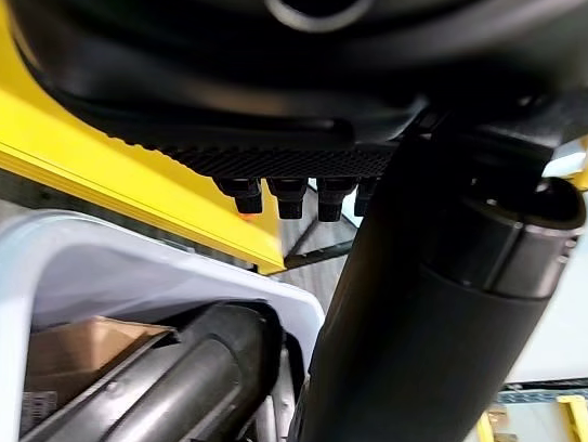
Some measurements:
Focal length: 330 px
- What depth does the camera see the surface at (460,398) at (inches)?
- ~2.5 in
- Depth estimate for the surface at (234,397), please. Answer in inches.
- ~13.5 in
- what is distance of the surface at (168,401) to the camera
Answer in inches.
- ~11.5 in
